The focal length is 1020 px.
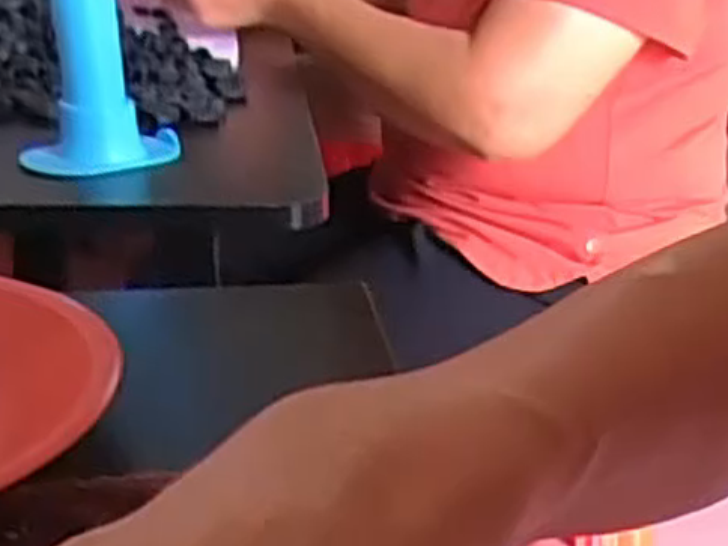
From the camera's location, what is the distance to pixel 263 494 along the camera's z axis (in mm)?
175

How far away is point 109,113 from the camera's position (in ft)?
2.10

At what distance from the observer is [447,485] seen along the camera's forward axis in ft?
0.60

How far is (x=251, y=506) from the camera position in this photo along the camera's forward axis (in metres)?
0.17

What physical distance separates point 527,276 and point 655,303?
65.5 cm

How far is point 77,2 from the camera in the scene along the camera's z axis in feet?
2.04

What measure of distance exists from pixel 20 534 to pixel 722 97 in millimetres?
784

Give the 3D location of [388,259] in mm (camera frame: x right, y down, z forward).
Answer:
(25, -11, 891)

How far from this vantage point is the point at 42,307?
0.40 meters

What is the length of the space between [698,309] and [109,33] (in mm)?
453

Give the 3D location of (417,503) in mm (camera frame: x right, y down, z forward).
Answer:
(9, 40, 177)

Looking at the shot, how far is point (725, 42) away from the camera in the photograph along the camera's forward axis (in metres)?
0.90

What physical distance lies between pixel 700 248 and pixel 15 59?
1.981 ft

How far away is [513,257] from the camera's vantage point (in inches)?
35.88

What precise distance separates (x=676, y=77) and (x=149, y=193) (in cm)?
47.3

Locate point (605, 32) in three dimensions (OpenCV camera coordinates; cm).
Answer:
(19.7, -19.7, 82.7)

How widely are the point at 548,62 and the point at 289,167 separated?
218 millimetres

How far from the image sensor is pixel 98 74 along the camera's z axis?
63.1cm
